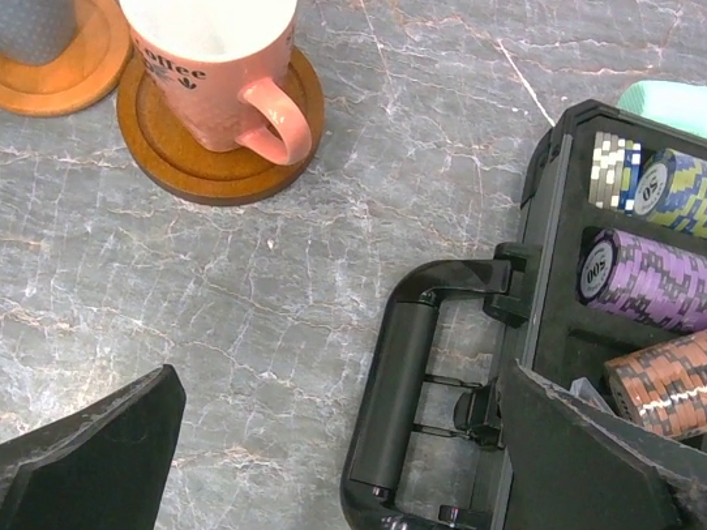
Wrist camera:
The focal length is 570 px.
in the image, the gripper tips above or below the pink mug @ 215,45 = below
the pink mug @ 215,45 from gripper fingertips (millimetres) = 141
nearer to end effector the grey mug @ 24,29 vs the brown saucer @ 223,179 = brown saucer
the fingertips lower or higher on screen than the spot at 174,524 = higher
